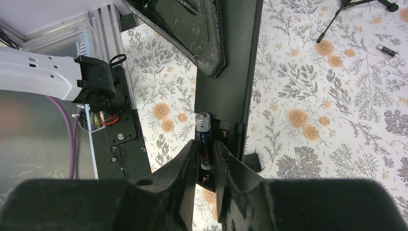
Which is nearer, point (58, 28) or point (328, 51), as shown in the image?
point (328, 51)

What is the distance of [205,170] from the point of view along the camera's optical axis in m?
0.152

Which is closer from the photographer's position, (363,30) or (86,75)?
(86,75)

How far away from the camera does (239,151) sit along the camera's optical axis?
134 millimetres

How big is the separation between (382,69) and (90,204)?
0.585 m

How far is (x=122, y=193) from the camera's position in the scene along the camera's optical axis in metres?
0.033

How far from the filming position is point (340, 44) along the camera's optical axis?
47.2 centimetres

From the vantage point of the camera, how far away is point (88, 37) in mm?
573

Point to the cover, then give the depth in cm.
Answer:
(253, 163), 42.5 cm

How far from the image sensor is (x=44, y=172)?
0.484 metres

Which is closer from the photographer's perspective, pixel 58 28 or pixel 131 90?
pixel 131 90

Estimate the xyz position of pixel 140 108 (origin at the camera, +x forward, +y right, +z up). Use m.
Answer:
(0.495, -0.155, 0.021)

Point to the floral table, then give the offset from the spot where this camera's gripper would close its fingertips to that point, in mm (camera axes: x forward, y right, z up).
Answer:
(337, 144), offset (268, 266, -36)

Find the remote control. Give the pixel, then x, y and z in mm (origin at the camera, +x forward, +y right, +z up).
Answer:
(231, 72), at (125, 15, 27)

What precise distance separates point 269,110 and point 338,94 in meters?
0.148

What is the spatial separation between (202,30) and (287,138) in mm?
369

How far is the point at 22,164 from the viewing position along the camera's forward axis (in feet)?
1.635

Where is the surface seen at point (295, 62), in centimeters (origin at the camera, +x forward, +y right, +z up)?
(47.4, 20.5, 12.6)

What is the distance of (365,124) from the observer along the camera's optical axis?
42.0cm

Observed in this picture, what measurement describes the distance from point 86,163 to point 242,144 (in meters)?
0.462
